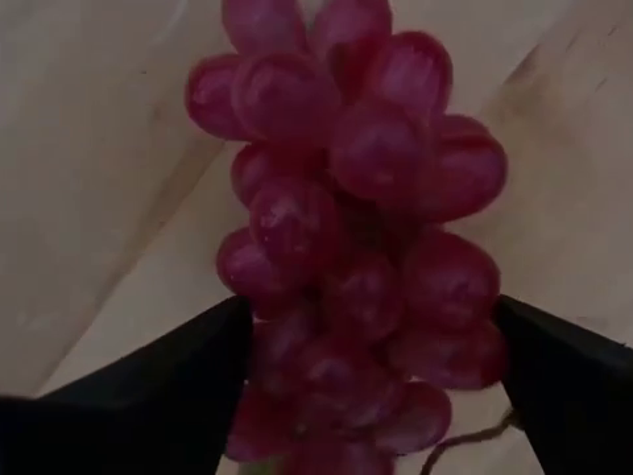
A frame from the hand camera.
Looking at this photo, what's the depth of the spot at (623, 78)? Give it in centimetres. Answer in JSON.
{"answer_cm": 11.6}

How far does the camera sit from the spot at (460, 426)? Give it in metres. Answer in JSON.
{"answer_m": 0.154}

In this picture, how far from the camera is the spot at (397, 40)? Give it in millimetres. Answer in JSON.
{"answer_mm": 83}

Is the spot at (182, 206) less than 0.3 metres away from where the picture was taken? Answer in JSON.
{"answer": true}

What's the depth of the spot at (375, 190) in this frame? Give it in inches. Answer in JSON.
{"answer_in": 3.2}

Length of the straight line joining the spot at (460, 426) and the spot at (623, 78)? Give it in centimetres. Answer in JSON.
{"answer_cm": 12.6}

